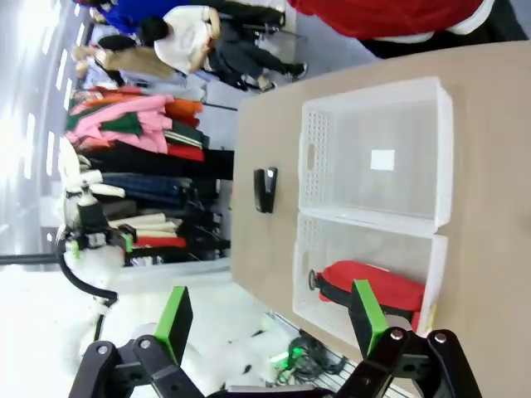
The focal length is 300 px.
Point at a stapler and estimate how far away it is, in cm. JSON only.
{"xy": [264, 189], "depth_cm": 76.3}
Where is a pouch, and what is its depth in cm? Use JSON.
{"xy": [392, 290], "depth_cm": 41.0}
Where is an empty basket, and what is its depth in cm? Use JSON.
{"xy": [373, 152], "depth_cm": 51.6}
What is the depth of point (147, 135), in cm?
161.9
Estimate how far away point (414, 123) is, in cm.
44.1
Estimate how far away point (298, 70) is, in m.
1.95
